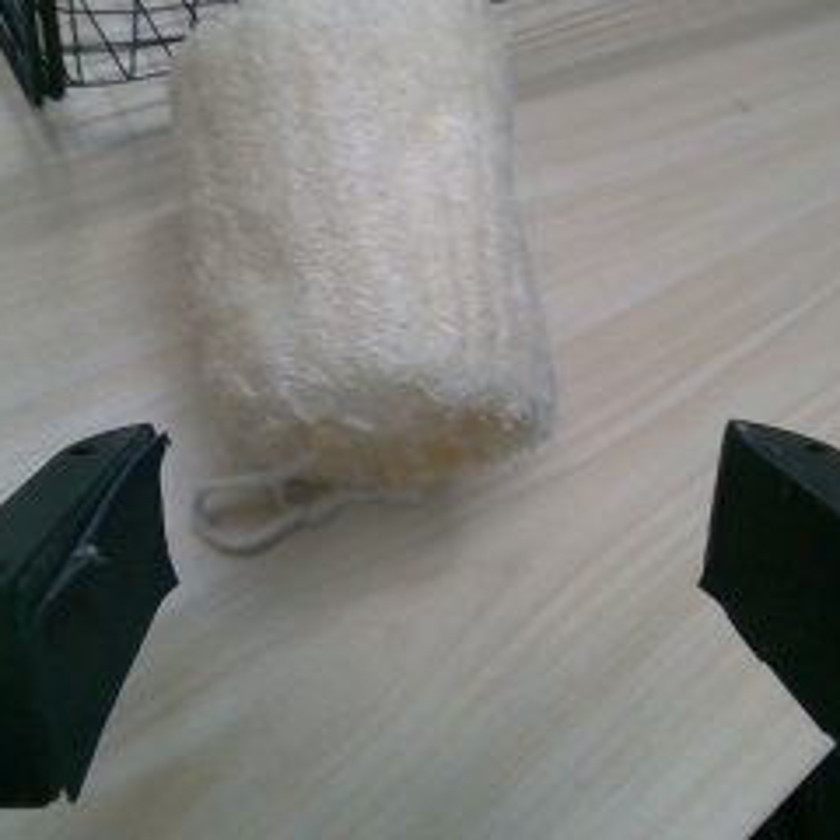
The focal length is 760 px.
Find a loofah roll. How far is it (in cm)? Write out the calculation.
Position in the image: (358, 246)
Opposite edges: (190, 279), (530, 264)
Apparent size = √((530 - 190)² + (279 - 264)²) = 340 px
Actual size ≈ 5.6 cm
Distance = focal length · actual size / apparent size = 760 · 5.6 / 340 = 12.5 cm
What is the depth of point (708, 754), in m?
0.158
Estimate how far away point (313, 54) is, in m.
0.122
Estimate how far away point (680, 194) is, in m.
0.222
